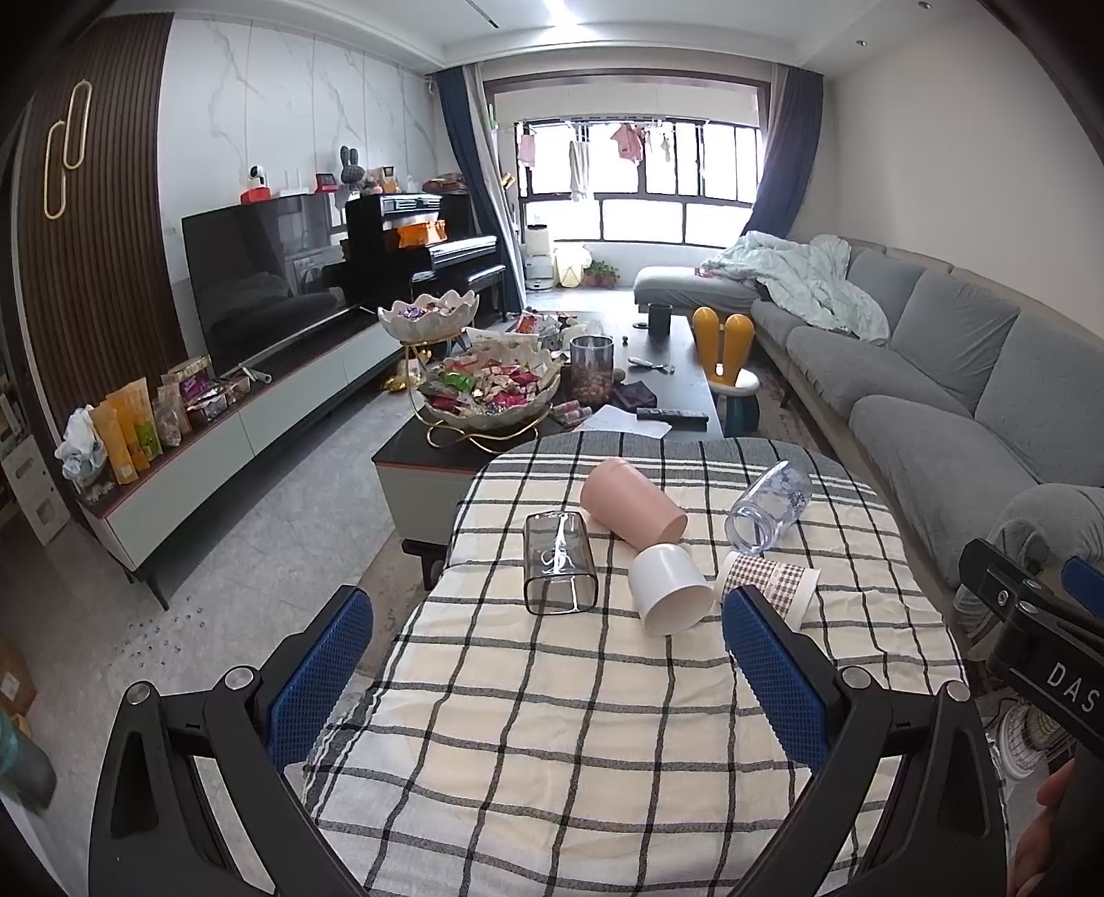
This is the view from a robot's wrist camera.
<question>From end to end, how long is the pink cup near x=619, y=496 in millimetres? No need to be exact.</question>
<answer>116 millimeters</answer>
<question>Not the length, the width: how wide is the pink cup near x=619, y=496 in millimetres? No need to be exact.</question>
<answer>67 millimeters</answer>
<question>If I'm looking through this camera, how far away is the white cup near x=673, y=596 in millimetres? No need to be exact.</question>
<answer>332 millimeters</answer>
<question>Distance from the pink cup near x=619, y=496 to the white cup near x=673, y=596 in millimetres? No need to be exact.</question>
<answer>137 millimeters</answer>
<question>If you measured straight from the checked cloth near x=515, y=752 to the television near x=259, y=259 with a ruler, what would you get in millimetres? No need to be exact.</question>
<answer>2032 millimeters</answer>
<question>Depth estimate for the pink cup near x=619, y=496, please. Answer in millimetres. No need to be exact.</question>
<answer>441 millimeters</answer>
